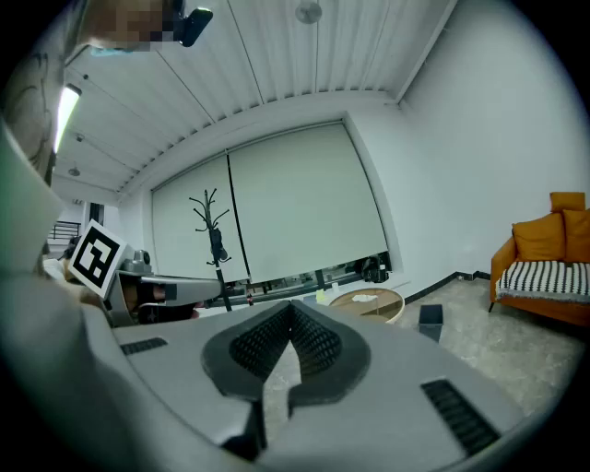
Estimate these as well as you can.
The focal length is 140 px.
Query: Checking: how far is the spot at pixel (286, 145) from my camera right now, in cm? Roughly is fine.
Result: 170 cm.
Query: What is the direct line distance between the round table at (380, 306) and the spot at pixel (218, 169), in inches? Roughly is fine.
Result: 98 in.
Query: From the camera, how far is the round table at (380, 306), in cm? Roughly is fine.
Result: 95 cm.
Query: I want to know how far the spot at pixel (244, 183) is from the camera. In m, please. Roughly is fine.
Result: 1.72 m.
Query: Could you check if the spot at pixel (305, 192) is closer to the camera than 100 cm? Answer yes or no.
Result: No.
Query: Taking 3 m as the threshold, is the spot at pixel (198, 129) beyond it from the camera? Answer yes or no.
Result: No.
